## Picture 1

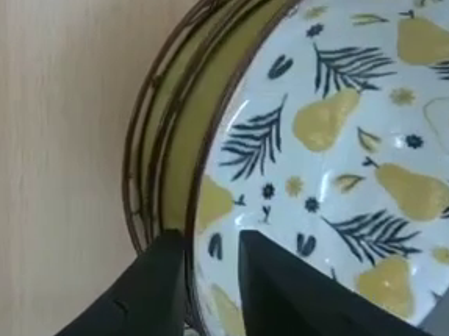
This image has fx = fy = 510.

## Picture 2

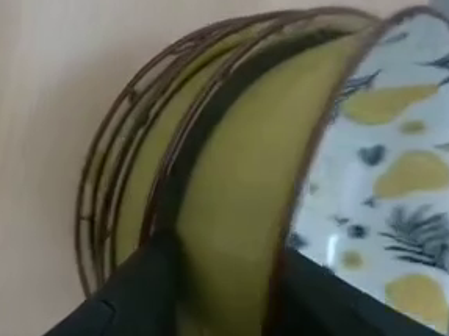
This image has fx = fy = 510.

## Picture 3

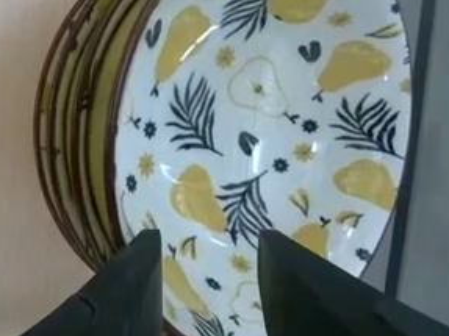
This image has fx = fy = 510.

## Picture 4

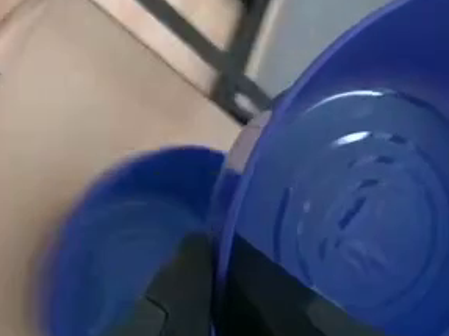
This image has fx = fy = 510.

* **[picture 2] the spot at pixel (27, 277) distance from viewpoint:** 6.7 inches.
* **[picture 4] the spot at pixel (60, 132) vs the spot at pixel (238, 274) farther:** The spot at pixel (60, 132).
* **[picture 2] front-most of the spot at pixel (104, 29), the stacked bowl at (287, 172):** The stacked bowl at (287, 172).
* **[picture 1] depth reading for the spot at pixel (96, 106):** 6.4 inches.
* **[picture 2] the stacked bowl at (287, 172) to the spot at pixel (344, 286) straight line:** 0.8 inches.
